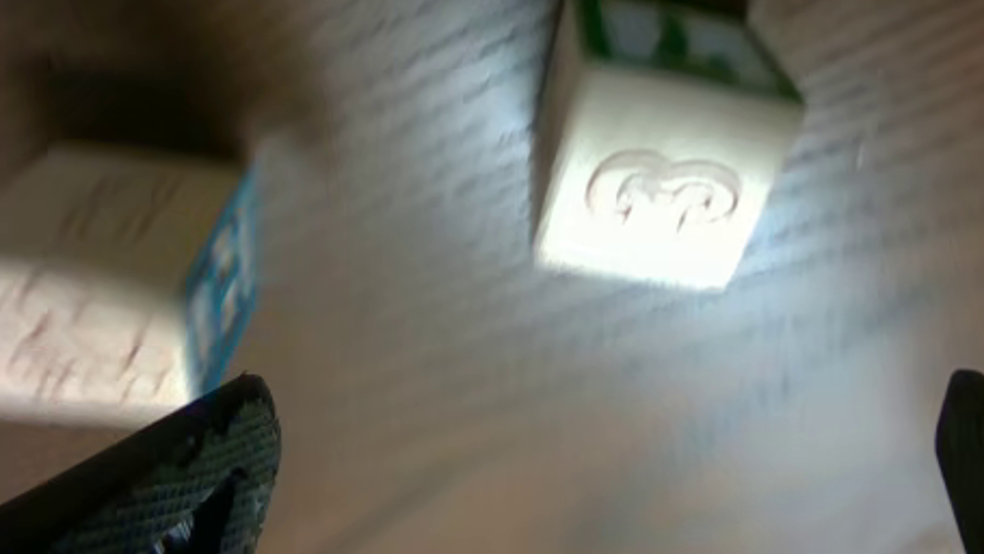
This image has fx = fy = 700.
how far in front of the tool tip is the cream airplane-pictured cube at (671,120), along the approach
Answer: 0.4 inches.
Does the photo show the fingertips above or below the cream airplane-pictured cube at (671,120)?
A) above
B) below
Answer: B
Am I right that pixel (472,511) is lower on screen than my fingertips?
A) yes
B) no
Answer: A
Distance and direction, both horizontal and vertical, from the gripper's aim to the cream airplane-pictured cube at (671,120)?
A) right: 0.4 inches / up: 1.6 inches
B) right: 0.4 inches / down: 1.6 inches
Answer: A
